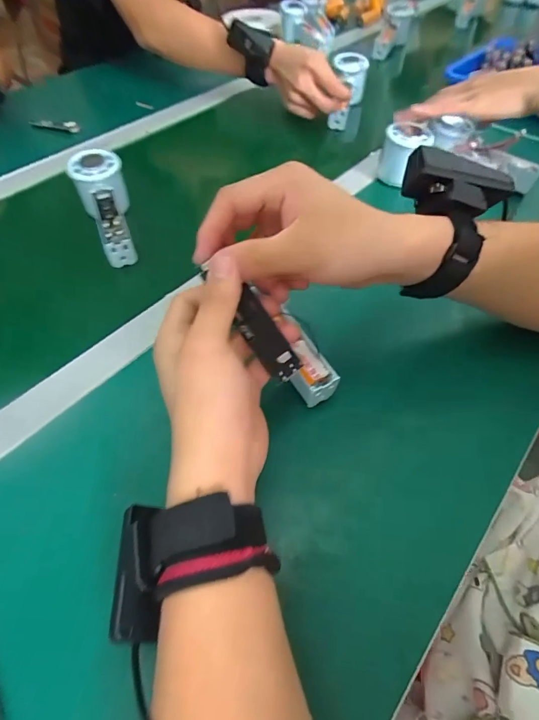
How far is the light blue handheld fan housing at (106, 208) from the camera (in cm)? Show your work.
Edge pixels: (82, 150), (135, 263)
Physical size across the view ≈ 14.4 cm
Size in the image = sqrt((135 - 82)^2 + (263 - 150)^2) = 125 px
Focal length ≈ 390 px
Depth = focal length * physical size / size in the image = 390 * 14.4 / 125 = 44.9 cm
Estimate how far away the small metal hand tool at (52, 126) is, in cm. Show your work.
Edge pixels: (30, 126), (80, 127)
Physical size across the view ≈ 8.0 cm
Size in the image = sqrt((80 - 30)^2 + (127 - 126)^2) = 50 px
Depth = focal length * physical size / size in the image = 390 * 8.0 / 50 = 62.4 cm
